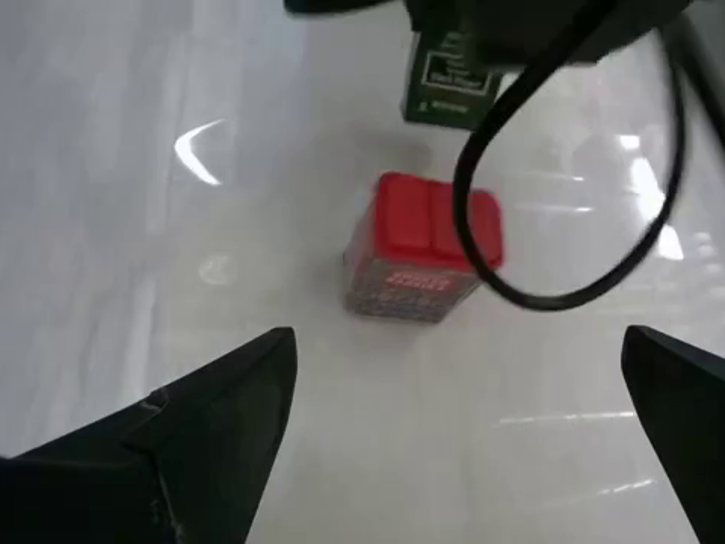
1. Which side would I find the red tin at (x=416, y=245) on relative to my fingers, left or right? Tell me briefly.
Left.
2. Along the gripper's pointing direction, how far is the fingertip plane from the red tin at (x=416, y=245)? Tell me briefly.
That'd be 11.9 centimetres.
